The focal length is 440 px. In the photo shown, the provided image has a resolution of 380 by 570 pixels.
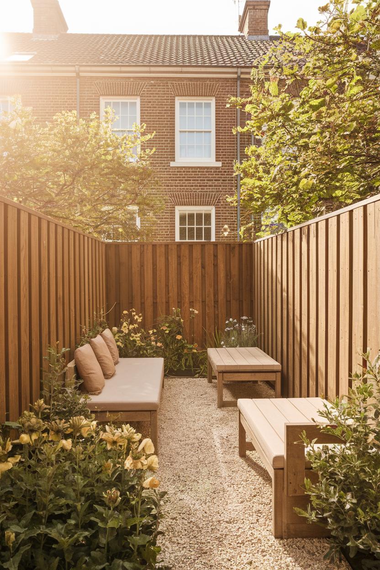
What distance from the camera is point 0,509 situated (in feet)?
5.68

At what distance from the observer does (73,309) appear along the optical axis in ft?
14.5

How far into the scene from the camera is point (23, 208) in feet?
9.69

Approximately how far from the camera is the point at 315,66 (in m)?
4.20

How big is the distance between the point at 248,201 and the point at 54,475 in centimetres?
393

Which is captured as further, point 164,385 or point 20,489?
point 164,385

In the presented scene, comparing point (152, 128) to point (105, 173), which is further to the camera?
point (152, 128)

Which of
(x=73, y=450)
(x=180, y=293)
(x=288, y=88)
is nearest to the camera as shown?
(x=73, y=450)

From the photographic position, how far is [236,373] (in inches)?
195

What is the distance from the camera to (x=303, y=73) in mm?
4527

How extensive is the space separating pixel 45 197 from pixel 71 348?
4.06 meters

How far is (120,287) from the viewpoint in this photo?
7270mm

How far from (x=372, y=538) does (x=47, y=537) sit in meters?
1.37

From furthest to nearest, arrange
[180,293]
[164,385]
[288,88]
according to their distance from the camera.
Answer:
[288,88], [180,293], [164,385]

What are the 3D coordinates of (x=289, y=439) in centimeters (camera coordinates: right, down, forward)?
(54, 83, 235)

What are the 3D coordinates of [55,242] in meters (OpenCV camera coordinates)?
(-1.16, -0.36, 3.76)

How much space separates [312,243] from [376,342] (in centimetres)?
159

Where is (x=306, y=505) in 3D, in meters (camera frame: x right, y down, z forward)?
(0.66, 1.25, 2.46)

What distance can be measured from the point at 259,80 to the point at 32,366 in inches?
206

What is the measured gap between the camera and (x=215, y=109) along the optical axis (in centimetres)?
1206

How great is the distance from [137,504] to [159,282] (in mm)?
5511

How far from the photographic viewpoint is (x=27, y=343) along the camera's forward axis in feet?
9.63

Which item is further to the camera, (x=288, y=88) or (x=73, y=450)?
(x=288, y=88)
